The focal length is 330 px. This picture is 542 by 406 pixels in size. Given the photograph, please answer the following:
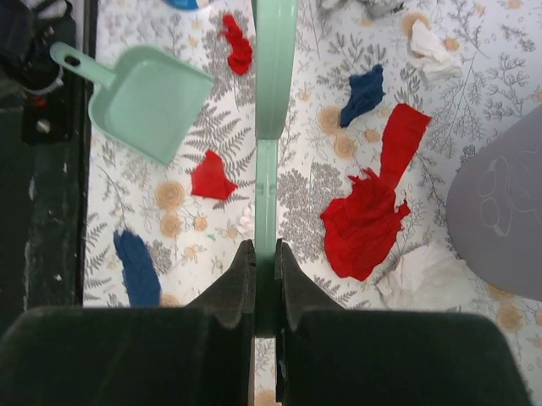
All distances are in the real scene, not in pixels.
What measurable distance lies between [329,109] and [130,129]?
0.275 m

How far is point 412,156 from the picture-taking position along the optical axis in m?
0.427

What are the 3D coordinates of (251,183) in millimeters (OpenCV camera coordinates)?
(-25, -31, 436)

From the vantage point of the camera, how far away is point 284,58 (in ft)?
0.304

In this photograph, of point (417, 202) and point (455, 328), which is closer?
point (455, 328)

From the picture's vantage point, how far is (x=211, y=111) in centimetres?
45.7

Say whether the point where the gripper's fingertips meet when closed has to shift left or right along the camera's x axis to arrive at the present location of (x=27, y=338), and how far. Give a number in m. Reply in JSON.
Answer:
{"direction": "left", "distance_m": 0.022}

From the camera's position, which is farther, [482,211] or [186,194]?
[186,194]

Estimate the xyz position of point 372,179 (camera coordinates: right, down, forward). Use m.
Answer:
(0.125, -0.033, 0.411)

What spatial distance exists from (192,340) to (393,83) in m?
0.483

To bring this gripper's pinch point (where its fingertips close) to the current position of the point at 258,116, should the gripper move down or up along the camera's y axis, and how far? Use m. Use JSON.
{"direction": "up", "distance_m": 0.049}

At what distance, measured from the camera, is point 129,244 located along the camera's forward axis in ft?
1.403

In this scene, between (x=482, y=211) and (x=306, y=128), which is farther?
(x=306, y=128)

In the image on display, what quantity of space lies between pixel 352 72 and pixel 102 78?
340 millimetres

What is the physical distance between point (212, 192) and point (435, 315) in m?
0.410

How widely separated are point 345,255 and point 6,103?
1.717 ft

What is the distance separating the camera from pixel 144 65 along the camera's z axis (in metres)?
0.476

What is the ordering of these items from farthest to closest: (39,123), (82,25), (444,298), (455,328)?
(82,25)
(39,123)
(444,298)
(455,328)

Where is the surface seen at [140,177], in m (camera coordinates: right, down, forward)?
(-0.177, -0.040, 0.447)

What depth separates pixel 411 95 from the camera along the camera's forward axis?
17.42 inches

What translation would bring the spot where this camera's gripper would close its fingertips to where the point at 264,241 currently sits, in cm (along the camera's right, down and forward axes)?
(-0.1, -0.6, -2.5)

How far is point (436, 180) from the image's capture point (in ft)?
1.382

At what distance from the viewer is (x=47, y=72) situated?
44.5cm

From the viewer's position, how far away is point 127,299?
421mm

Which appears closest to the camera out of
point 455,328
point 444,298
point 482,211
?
point 455,328

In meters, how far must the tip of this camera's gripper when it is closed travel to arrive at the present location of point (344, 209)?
0.269

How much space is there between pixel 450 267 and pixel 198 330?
1.384 feet
